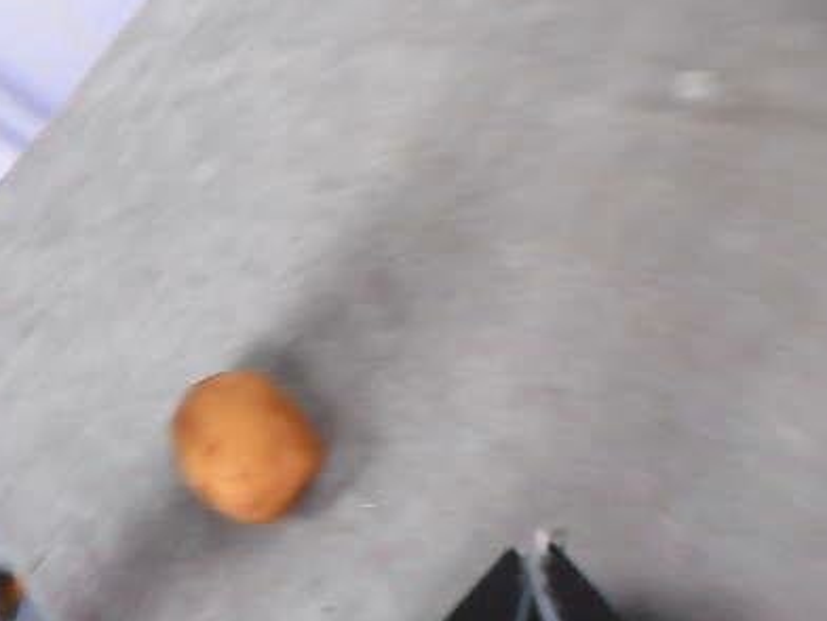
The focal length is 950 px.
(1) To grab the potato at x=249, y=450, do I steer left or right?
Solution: From what I can see, left.
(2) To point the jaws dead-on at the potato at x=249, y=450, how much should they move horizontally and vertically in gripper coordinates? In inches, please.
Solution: It's 5.2 in to the left and 4.5 in down.
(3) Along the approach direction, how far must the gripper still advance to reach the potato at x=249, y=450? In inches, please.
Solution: 11.0 in more.
